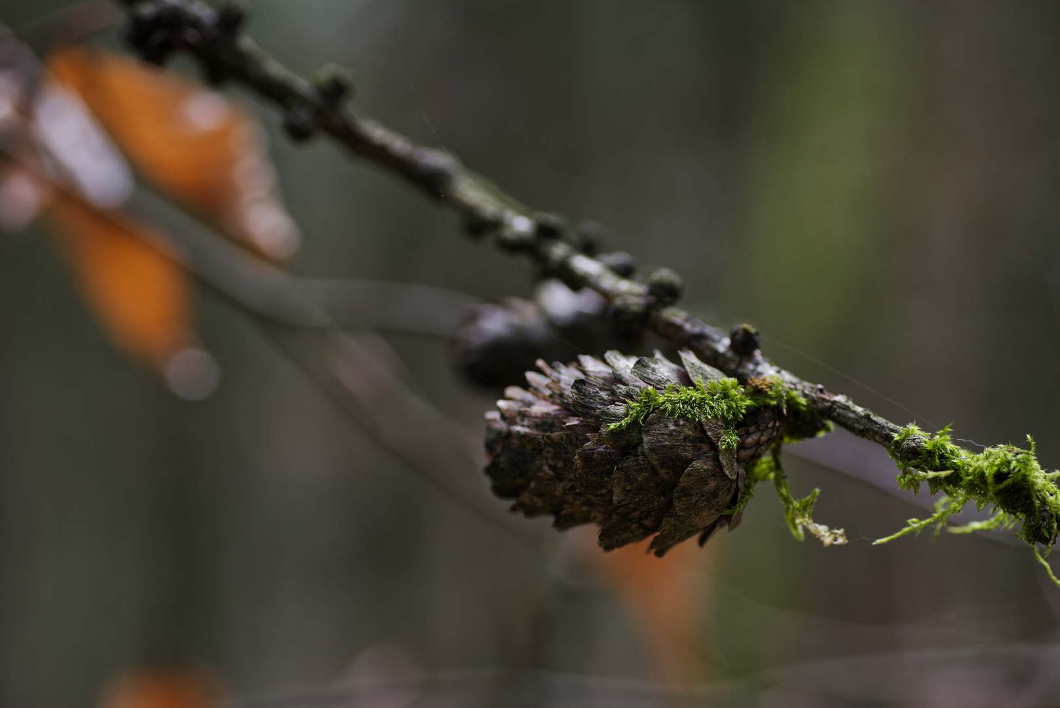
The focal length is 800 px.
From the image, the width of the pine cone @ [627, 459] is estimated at 0.022 metres.
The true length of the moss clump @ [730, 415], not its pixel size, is 0.029 metres.
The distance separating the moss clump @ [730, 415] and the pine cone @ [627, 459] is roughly 0.013 metres.
